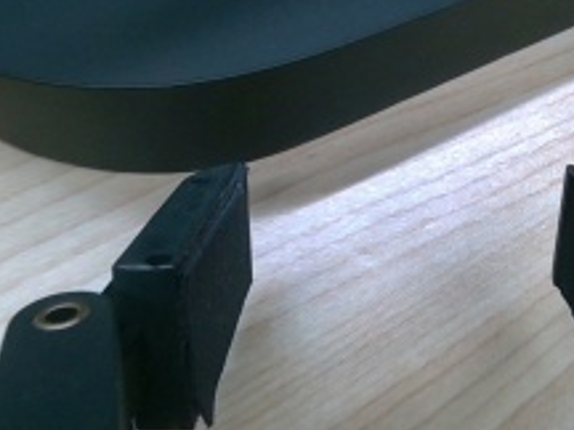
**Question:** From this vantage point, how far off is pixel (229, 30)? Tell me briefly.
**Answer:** From the lens, pixel (229, 30) is about 14.8 centimetres away.

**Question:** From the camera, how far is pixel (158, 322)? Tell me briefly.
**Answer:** Pixel (158, 322) appears at a camera distance of 6.9 centimetres.

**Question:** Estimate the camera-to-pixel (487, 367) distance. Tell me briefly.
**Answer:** Relative to the camera, pixel (487, 367) sits at a depth of 10.8 centimetres.

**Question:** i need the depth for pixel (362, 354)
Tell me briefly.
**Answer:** Seen from the camera, pixel (362, 354) lies at a depth of 11.1 centimetres.

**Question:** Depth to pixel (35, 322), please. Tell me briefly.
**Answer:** Looking through the camera, pixel (35, 322) is about 6.5 centimetres away.

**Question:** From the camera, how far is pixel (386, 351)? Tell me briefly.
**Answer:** The camera is separated from pixel (386, 351) by 11.1 centimetres.

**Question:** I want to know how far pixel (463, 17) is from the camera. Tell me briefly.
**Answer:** The distance from the camera to pixel (463, 17) is 11.7 centimetres.

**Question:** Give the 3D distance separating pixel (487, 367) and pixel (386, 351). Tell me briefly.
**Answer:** Pixel (386, 351) lies at a distance from pixel (487, 367) of about 1.9 centimetres.

